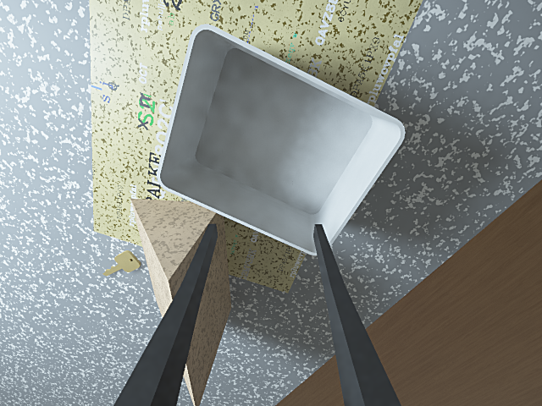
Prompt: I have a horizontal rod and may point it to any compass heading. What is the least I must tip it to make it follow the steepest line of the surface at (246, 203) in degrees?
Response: 90°.

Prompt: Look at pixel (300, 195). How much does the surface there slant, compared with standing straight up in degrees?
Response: 90°.

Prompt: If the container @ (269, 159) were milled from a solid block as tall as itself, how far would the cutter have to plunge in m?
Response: 0.066 metres.

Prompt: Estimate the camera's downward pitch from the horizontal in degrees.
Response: 65°.

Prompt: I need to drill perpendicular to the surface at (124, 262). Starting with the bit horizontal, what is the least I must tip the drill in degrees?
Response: 90°.

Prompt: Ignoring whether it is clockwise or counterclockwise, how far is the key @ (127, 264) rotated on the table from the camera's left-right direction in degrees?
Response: 31°.

